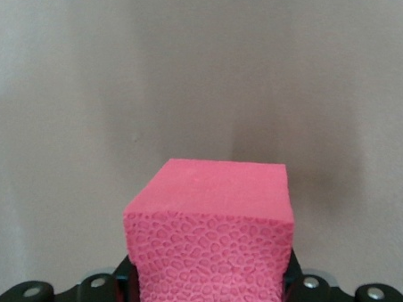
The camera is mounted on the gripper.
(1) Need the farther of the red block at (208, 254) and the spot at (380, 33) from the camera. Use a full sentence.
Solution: Seen from the camera, of the red block at (208, 254) and the spot at (380, 33) the further one is the spot at (380, 33).
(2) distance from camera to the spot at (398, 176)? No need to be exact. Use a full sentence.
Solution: Along the camera's viewing axis, the spot at (398, 176) is 6 inches out.
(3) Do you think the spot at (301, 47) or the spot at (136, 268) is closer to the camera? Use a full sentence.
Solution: Between the spot at (136, 268) and the spot at (301, 47), the nearer to the camera turns out to be the spot at (136, 268).
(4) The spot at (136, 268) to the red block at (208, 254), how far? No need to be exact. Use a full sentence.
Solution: The real-world distance between the spot at (136, 268) and the red block at (208, 254) is approximately 1 inch.
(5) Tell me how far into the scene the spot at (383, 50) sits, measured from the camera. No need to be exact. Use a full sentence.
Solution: The range from the camera to the spot at (383, 50) is 6 inches.
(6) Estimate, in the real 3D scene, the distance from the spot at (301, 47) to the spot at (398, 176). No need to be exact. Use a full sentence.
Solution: The spot at (398, 176) lies at a distance from the spot at (301, 47) of about 3 inches.
